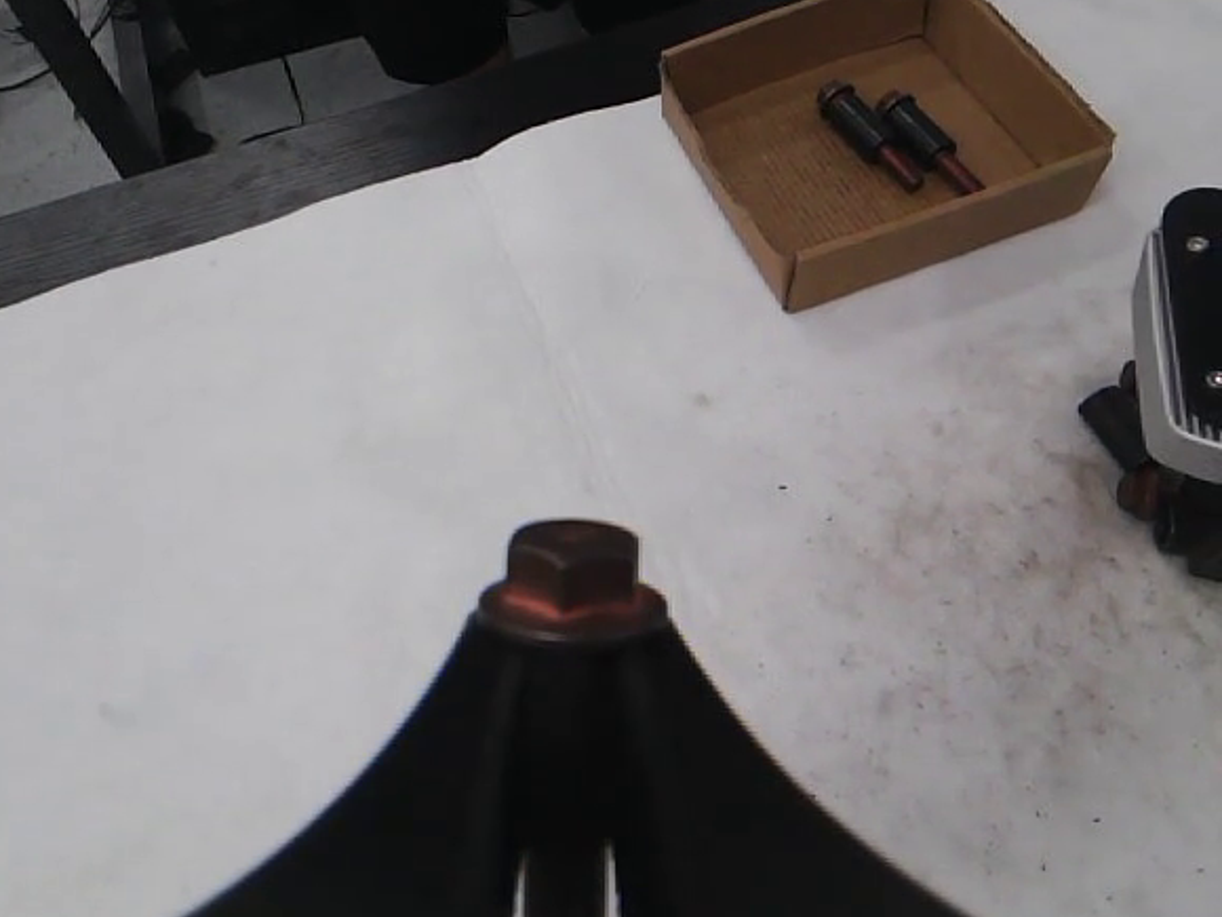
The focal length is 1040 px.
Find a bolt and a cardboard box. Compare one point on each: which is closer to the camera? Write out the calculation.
Bolt: pixel (569, 566), depth ≈ 10.8 cm
Cardboard box: pixel (949, 216), depth ≈ 45.1 cm
Comparison: 10.8 < 45.1
Closer: bolt
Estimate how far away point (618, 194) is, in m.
0.528
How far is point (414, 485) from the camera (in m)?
0.447
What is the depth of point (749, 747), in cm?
8.5
